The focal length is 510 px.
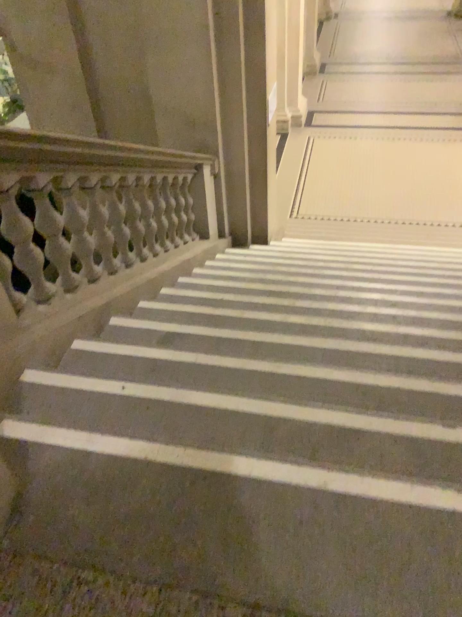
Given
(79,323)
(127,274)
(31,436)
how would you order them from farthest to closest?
(127,274) → (79,323) → (31,436)

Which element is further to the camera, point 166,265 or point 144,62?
point 144,62

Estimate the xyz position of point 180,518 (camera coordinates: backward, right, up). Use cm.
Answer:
(-123, -12, -52)

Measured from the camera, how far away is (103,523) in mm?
1228

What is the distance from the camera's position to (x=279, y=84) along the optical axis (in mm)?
4762

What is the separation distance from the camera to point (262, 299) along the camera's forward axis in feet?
10.0

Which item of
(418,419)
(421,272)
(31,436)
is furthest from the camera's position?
(421,272)

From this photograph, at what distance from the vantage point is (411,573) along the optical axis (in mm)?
1099

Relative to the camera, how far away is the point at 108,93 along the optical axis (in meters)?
4.30

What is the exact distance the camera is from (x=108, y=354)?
2084 mm

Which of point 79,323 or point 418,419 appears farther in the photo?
point 79,323

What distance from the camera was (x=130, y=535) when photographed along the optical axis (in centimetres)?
120

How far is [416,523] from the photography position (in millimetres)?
1186

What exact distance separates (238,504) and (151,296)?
1.85 meters

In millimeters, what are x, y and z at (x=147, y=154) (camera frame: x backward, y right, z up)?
(-2848, -464, 823)

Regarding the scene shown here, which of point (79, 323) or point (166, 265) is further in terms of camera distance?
point (166, 265)

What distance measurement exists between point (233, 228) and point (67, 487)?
3811 mm

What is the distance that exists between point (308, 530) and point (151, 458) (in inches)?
17.2

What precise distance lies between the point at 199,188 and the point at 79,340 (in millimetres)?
2276

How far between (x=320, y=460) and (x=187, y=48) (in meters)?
3.49

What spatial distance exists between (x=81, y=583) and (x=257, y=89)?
13.3ft

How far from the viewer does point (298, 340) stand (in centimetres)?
237

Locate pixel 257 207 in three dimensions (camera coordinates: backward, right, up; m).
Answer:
(-4.98, 0.27, 0.92)
